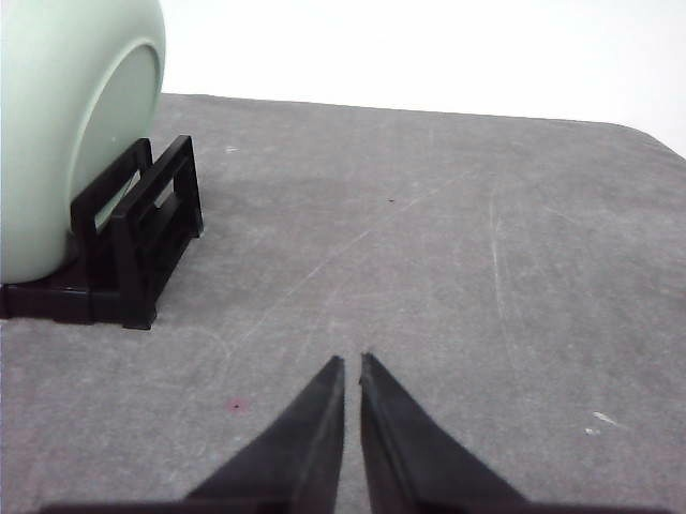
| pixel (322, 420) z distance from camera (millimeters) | 89 |
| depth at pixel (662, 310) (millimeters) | 340 |
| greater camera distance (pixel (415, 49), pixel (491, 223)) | pixel (415, 49) |
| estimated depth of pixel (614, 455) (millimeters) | 239 |
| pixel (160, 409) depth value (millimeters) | 242 |
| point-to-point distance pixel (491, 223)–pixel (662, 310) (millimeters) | 145 |
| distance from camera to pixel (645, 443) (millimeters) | 246 |
